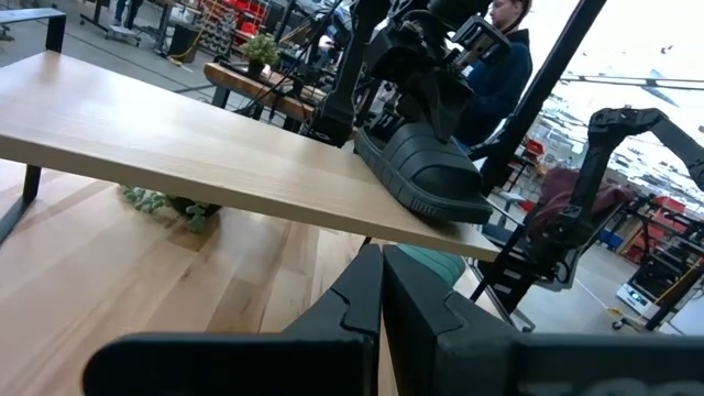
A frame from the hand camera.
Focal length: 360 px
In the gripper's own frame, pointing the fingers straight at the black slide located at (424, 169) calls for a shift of 5 cm to the right and 3 cm down.
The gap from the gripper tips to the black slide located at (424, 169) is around 24 cm.
